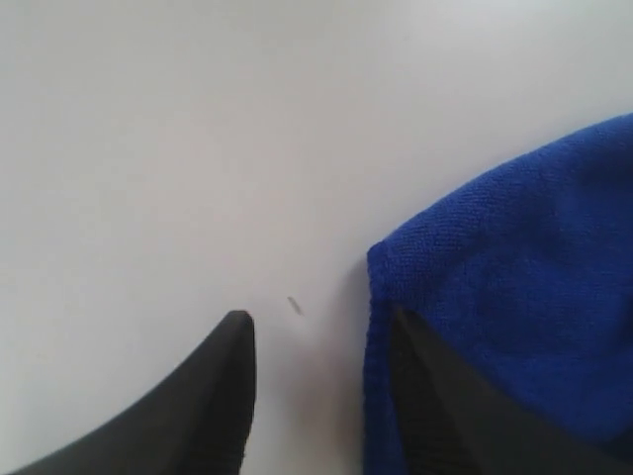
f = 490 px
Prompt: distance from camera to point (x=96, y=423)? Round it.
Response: About 12cm.

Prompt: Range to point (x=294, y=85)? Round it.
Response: About 15cm.

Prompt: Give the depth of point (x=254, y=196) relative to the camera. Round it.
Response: About 14cm.

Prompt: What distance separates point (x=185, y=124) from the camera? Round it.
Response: About 14cm.

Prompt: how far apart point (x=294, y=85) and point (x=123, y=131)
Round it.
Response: About 5cm.

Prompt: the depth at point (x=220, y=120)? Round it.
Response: About 14cm.

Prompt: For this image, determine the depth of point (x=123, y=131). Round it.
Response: About 14cm.

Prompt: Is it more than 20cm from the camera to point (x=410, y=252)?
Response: Nope.

